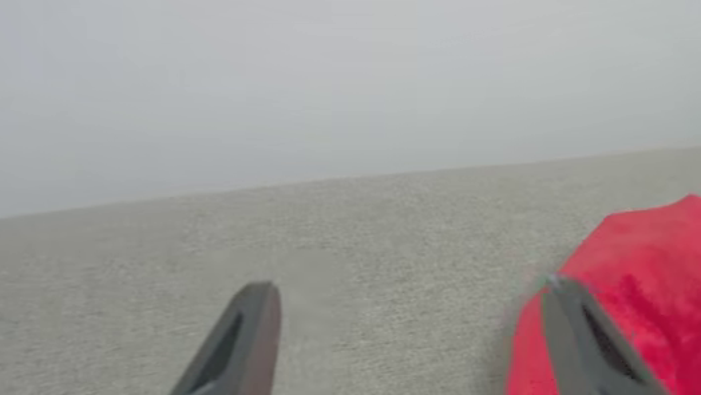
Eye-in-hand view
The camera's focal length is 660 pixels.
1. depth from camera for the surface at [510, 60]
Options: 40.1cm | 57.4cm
57.4cm
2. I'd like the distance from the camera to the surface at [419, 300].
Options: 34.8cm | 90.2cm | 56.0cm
34.8cm
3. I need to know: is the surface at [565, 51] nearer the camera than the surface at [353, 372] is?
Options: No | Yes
No
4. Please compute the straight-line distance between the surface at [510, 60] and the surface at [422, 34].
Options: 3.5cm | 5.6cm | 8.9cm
8.9cm
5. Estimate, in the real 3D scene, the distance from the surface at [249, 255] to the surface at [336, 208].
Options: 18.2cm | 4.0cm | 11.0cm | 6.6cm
6.6cm
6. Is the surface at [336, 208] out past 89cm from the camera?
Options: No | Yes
No
